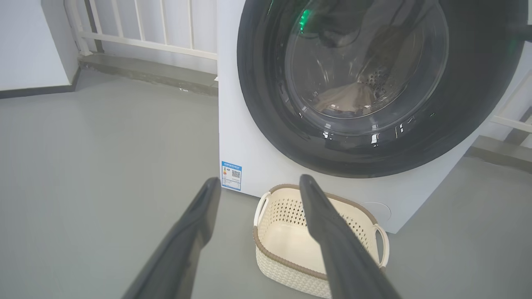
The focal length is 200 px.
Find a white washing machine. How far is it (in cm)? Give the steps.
Position in the image: (364, 82)
Edge pixels: (219, 116), (488, 116)
Size in the image = 488 - 219 = 269 px
Real size ~ 53.4 cm
Depth = focal length * real size / size in the image = 200 * 53.4 / 269 = 39.7 cm
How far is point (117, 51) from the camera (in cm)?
128.2
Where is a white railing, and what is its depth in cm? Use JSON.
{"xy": [84, 34], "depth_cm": 116.3}
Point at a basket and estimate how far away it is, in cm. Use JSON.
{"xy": [291, 264], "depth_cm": 37.2}
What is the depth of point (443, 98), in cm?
35.2
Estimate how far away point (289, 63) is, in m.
0.43
